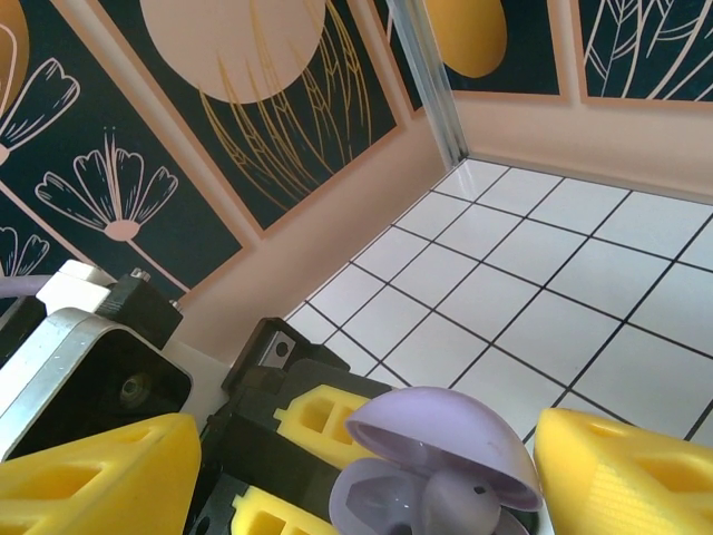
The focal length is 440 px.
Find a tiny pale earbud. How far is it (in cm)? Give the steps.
Location: (459, 506)
Opposite edges: (422, 502), (499, 502)
Span in pixels = 499 − 422 = 77 px
Real span ≈ 1.8 cm
Depth = focal length × real span ÷ span in pixels = 440 × 1.8 ÷ 77 = 10.3 cm
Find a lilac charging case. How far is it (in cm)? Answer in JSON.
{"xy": [427, 429], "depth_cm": 9.9}
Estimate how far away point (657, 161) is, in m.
0.574
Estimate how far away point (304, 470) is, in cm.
12.7
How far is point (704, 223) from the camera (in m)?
0.509
